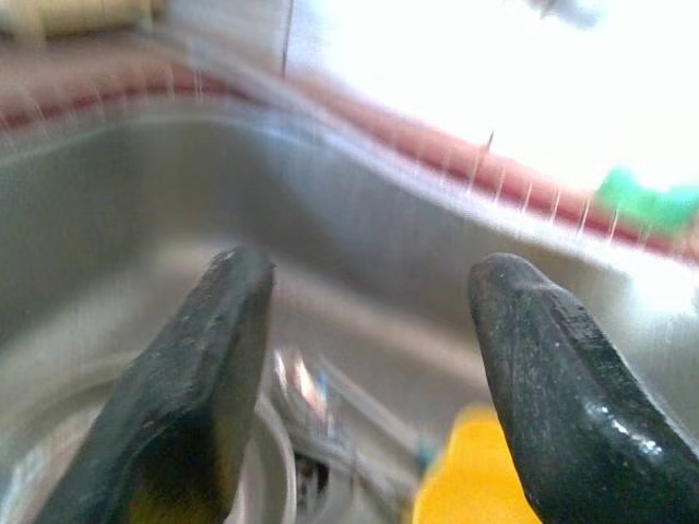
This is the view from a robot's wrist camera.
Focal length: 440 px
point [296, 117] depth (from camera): 31.0 centimetres
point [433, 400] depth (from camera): 33.0 centimetres
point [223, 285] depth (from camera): 7.6 centimetres
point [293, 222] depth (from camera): 35.4 centimetres
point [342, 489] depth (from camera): 26.4 centimetres
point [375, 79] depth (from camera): 36.5 centimetres
